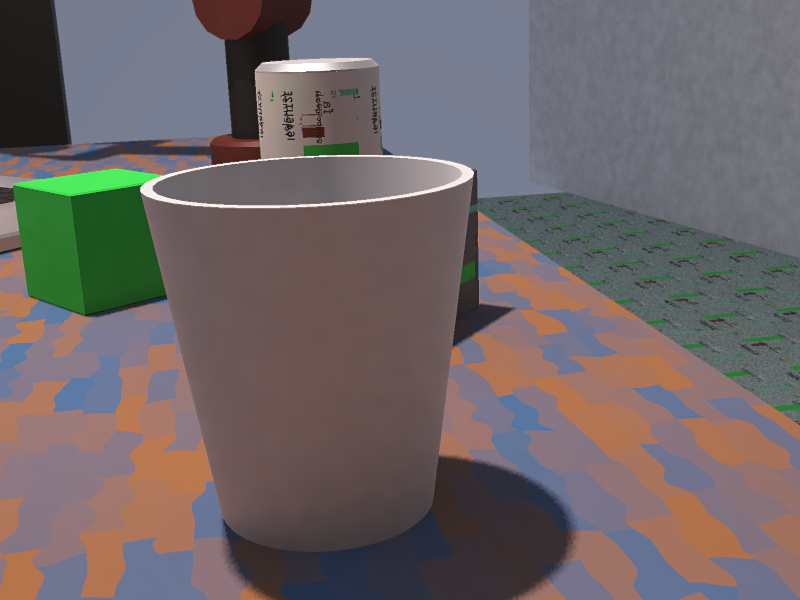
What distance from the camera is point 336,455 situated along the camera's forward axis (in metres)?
0.253

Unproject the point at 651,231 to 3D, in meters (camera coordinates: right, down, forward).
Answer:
(1.056, -0.288, 4.249)

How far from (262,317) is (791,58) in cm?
378.3

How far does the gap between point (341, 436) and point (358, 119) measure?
36.2 cm

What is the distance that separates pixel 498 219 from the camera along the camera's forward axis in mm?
4610

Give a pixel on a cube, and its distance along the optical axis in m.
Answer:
(88, 241), 0.482 m

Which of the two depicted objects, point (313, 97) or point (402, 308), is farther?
point (313, 97)

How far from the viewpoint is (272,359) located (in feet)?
0.796

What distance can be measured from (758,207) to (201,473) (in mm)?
3879

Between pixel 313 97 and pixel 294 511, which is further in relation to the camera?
pixel 313 97

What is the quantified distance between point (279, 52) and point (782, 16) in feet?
10.643

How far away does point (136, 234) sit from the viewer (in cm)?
50.0

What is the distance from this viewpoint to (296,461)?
25.4cm

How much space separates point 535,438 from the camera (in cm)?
33.0

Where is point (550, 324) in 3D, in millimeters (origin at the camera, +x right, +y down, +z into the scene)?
(67, 11, 449)

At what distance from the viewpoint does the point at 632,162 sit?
4.642 metres

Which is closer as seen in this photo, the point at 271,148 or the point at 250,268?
the point at 250,268

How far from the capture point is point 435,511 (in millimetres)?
284
